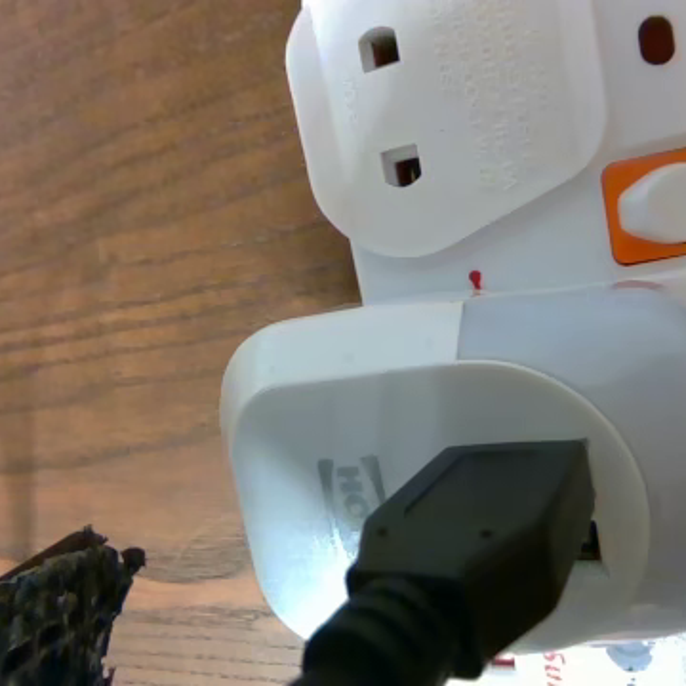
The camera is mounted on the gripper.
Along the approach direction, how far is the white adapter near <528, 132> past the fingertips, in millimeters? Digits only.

23

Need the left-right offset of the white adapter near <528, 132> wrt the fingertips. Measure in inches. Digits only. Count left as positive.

-0.7

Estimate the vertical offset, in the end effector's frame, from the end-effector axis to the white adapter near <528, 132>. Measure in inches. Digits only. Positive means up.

2.4

